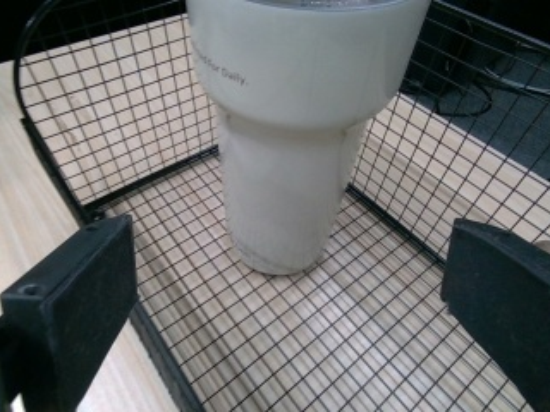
Check whether the camera can see a tumbler.
yes

